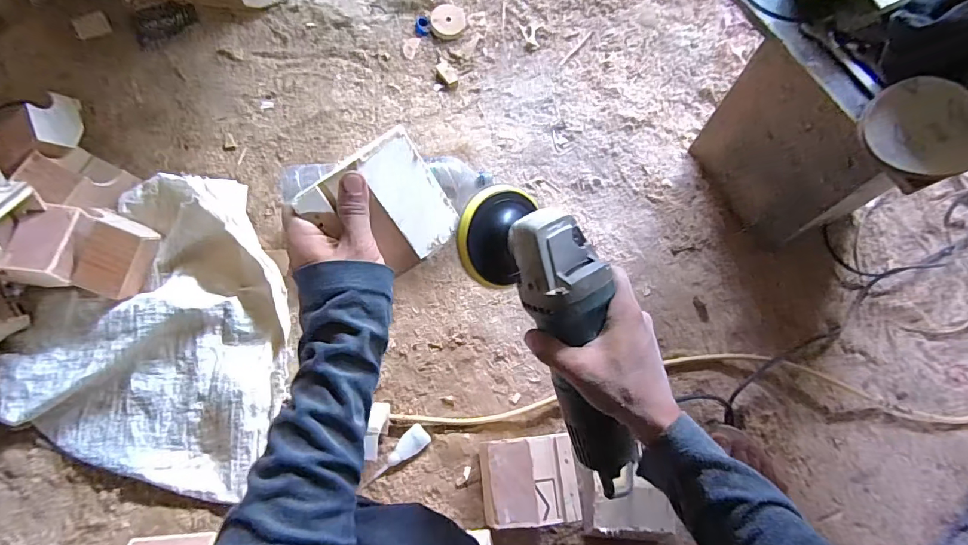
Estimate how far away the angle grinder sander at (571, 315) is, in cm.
38.6
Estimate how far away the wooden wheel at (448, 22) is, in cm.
88.8
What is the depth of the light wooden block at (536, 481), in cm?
58.3
